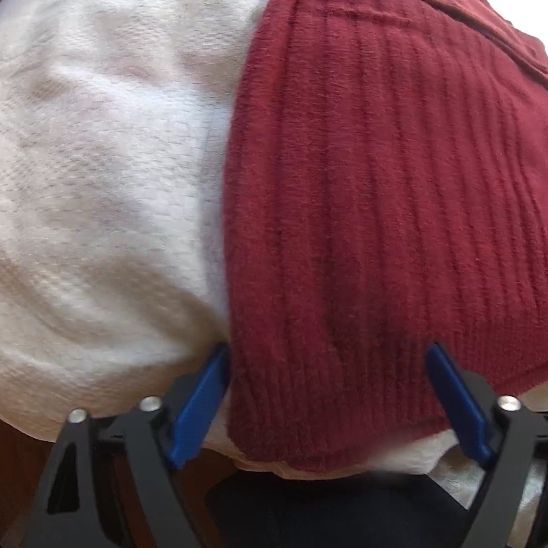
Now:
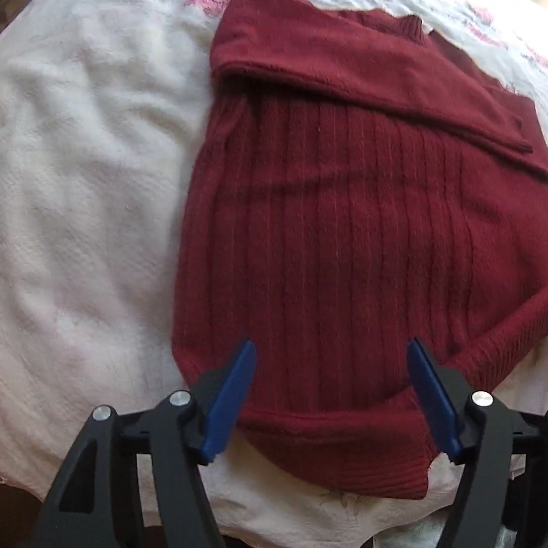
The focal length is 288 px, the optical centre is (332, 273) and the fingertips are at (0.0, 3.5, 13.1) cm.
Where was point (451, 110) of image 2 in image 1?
[480, 17]
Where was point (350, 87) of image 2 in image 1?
out of view
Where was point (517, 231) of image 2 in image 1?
[545, 121]
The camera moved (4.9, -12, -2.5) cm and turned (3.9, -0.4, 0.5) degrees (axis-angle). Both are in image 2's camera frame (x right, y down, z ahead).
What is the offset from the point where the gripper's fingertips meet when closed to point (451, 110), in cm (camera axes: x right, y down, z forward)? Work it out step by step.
In image 1: (480, 17)
Lens distortion: too large to triangulate
Depth ≈ 24.3 cm
Right of the camera ≈ 12.3 cm
Down from the camera ≈ -16.8 cm
Offset = (right, down, depth) − fingertips = (12.3, -16.8, 24.3) − (0.0, 3.5, 13.1) = (12.3, -20.3, 11.2) cm
Would the fingertips close on that exact spot? no
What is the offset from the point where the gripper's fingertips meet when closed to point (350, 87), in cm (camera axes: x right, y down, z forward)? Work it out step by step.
In image 1: out of view, so can't triangulate
Depth ≈ 20.5 cm
Right of the camera ≈ 1.5 cm
Down from the camera ≈ -15.6 cm
Offset = (right, down, depth) − fingertips = (1.5, -15.6, 20.5) − (0.0, 3.5, 13.1) = (1.5, -19.1, 7.4) cm
Would the fingertips close on that exact spot? no
